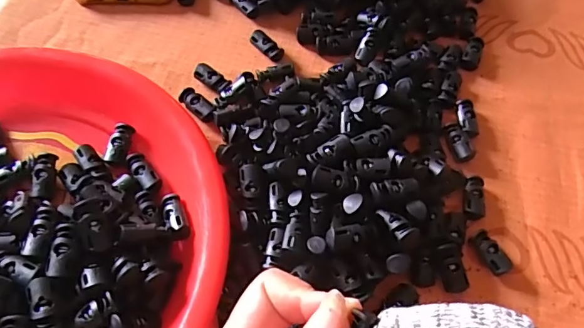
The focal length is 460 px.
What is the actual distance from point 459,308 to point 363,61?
0.215 m

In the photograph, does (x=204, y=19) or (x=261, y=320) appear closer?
(x=261, y=320)

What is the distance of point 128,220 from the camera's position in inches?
10.00

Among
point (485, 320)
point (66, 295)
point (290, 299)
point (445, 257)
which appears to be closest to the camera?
point (485, 320)

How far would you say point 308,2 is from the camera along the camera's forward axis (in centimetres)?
36.1

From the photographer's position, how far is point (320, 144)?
0.277 m

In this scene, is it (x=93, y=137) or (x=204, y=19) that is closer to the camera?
(x=93, y=137)

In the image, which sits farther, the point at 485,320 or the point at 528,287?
the point at 528,287

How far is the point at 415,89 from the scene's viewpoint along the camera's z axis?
0.325 meters

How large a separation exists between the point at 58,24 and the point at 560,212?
379 millimetres

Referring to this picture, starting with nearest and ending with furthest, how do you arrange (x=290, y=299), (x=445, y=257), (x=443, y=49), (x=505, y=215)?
1. (x=290, y=299)
2. (x=445, y=257)
3. (x=505, y=215)
4. (x=443, y=49)

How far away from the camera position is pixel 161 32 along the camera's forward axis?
35.1 cm

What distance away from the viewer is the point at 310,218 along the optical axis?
0.259 m

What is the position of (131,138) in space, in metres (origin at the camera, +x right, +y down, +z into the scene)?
(-0.102, -0.017, 0.295)

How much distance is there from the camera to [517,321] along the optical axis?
0.154 meters

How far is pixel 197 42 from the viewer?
13.74 inches

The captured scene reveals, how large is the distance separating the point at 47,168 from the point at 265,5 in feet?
0.651

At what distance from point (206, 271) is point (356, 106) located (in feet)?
0.436

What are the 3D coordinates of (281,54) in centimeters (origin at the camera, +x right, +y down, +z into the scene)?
(-0.8, -8.1, 34.1)

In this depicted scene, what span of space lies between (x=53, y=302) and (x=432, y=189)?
0.699 feet

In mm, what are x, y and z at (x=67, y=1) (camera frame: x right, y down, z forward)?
(-175, -127, 360)

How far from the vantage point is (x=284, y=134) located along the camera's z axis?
28.4 cm

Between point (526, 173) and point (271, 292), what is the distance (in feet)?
0.680
